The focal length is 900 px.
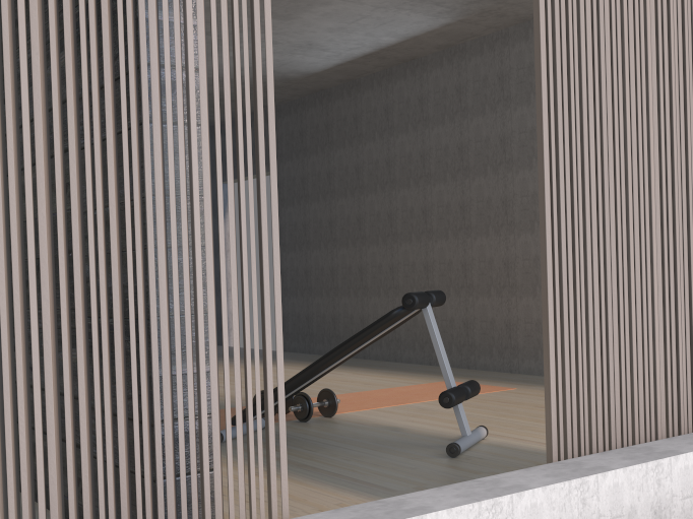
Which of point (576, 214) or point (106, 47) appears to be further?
point (576, 214)

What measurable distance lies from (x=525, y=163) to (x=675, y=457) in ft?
15.2

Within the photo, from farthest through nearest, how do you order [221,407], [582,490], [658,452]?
[221,407]
[658,452]
[582,490]

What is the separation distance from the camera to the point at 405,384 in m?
6.77

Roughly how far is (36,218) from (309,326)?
255 inches

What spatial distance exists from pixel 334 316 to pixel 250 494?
721 cm

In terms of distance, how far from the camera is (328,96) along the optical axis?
9334mm

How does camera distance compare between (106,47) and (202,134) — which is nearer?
(106,47)

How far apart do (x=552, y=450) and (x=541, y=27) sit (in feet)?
4.15

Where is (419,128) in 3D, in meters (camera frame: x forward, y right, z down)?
(8.17, 0.65, -1.18)

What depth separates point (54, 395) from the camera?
1.84 m

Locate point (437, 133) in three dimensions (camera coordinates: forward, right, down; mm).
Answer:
(7970, 798, -1104)

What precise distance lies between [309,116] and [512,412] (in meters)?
5.19

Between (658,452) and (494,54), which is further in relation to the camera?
(494,54)

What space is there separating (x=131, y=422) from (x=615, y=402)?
151 cm

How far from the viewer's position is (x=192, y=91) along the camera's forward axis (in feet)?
6.70

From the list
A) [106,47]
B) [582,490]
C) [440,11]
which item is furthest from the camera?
[440,11]

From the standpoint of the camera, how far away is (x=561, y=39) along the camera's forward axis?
2773mm

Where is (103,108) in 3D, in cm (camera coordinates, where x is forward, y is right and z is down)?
(275, -74, -46)

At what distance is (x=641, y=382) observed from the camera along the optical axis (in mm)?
2939

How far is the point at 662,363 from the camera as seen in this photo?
9.86 ft

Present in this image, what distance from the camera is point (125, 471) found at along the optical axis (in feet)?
6.28

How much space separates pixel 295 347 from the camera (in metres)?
9.96
